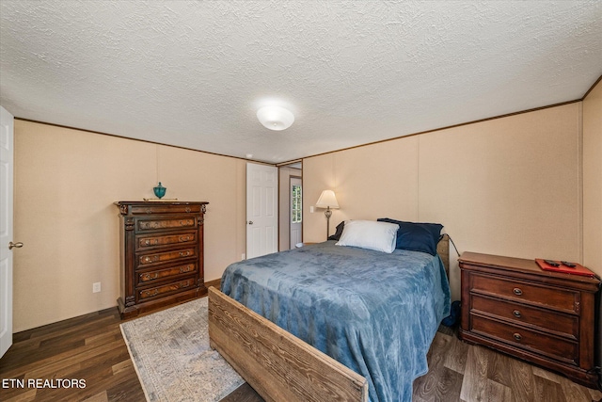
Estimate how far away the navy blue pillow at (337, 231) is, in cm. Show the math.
Endpoints: (344, 221), (330, 240)
Actual size ≈ 35.3 cm
Size in pixels = sqrt((344 - 330)^2 + (240 - 221)^2) = 24 px
Focal length ≈ 220 px
Depth = focal length * actual size / size in pixels = 220 * 35.3 / 24 = 323.6 cm
